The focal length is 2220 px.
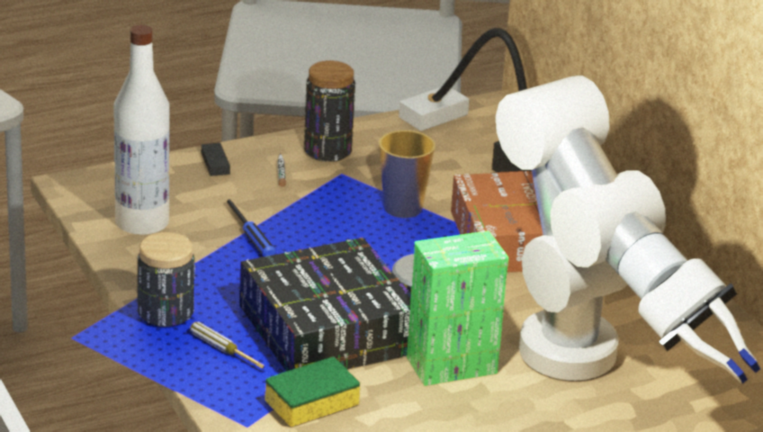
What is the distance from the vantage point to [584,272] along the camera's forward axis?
9.174ft

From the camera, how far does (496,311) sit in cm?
282.2

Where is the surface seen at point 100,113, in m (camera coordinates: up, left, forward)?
(0.221, 0.610, 4.819)

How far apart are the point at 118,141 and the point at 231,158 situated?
11.49 inches

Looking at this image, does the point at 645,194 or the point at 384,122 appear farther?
the point at 384,122

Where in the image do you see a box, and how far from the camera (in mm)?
(327, 305), 2862 mm

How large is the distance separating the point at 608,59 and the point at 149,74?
0.684 m

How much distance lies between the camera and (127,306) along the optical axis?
9.731 ft

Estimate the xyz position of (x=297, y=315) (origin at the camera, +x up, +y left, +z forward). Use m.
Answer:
(-0.127, 0.107, 2.839)

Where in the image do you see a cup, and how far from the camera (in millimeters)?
(405, 171), 3148 millimeters

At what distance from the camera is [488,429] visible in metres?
2.772

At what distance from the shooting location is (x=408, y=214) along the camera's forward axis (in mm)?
3196

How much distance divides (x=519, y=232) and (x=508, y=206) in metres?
0.070

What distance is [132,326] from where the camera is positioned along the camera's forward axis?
2926mm

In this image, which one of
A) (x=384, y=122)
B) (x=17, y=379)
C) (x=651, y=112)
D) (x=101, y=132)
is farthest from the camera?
(x=101, y=132)

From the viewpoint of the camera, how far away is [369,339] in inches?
112.46

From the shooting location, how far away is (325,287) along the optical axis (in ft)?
9.510

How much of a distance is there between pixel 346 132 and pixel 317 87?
88mm
